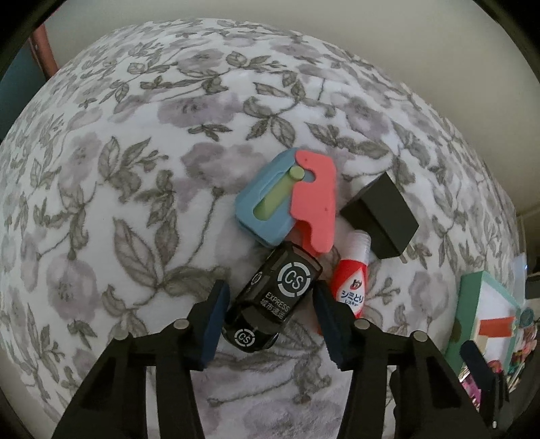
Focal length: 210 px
the red-and-white small bottle depth: 11 cm
the blue-and-coral clip/the black toy car closer to camera: the black toy car
the black toy car width estimate: 3 cm
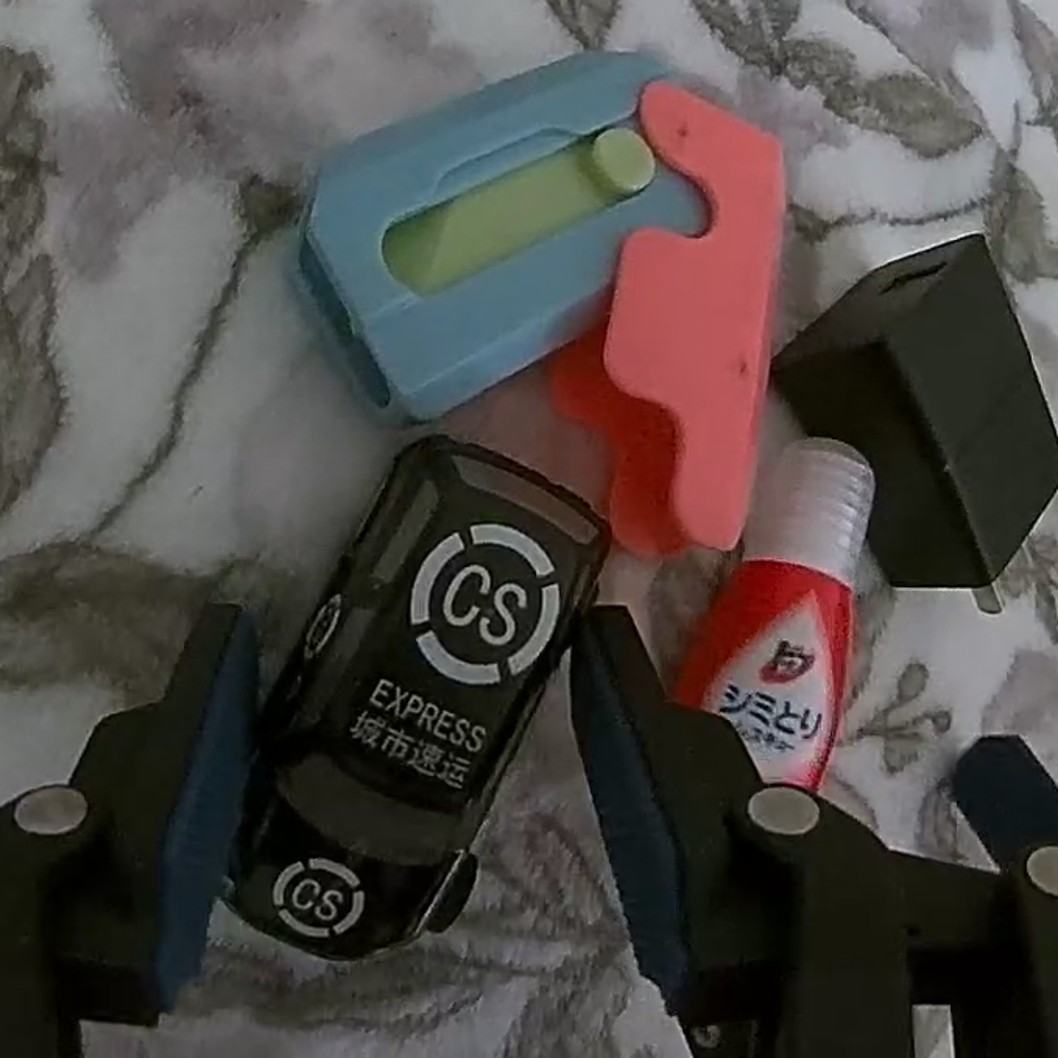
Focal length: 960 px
the black toy car depth: 11 cm
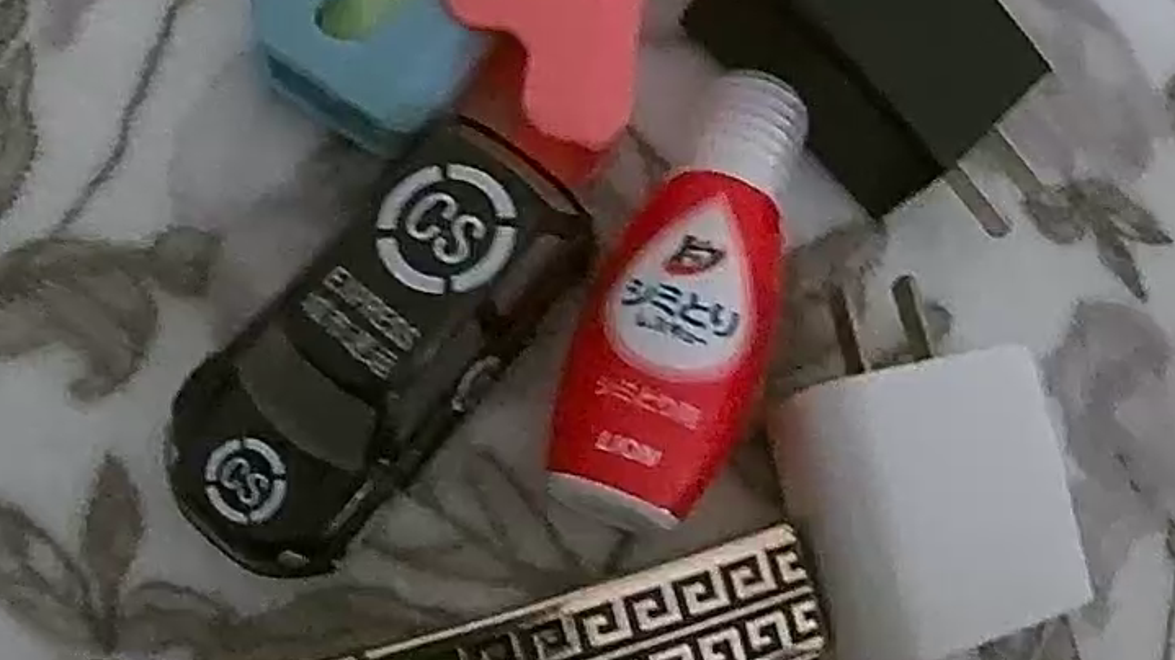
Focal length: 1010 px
the black charger at (876, 35) depth: 14 cm
